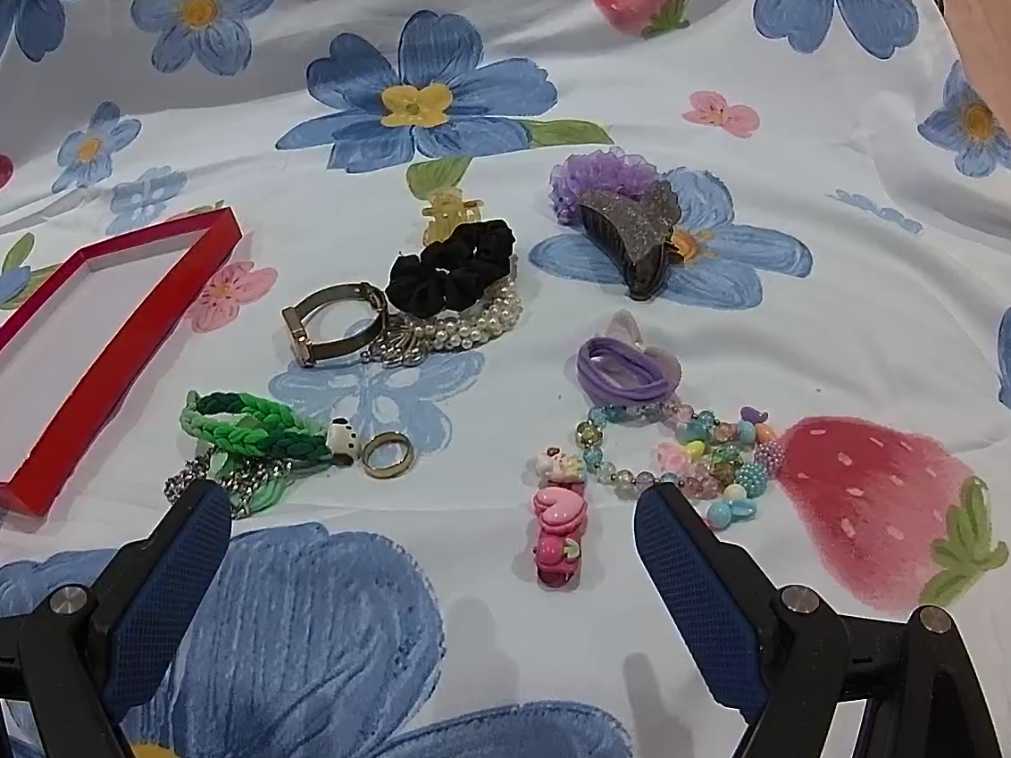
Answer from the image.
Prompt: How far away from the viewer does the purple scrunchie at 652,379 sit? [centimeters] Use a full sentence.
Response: The z-distance from the camera to the purple scrunchie at 652,379 is 22.7 centimeters.

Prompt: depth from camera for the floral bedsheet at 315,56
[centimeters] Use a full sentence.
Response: The floral bedsheet at 315,56 is at a depth of 56.2 centimeters.

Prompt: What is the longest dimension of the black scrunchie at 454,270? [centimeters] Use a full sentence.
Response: The estimate for the length of the black scrunchie at 454,270 is 7.9 centimeters.

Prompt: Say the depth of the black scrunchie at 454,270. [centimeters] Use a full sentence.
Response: The black scrunchie at 454,270 lies at roughly 28.6 centimeters from the camera.

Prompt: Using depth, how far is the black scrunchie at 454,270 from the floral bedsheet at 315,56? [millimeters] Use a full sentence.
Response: Measured in 3D, the distance from the black scrunchie at 454,270 to the floral bedsheet at 315,56 is 420 millimeters.

